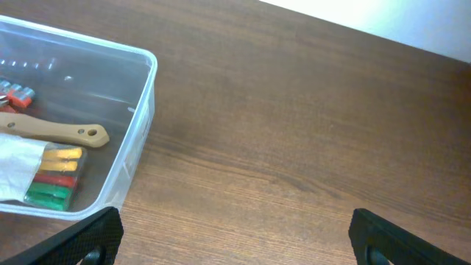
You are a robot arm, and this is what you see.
Q: Do you know how far the fingertips are from the container at 89,74, in metres?
A: 0.306 m.
Q: Which way to the wooden handle from the tool tip, left or right?
A: Left.
Q: What's the depth to the wooden handle, in metres?
A: 0.277 m.
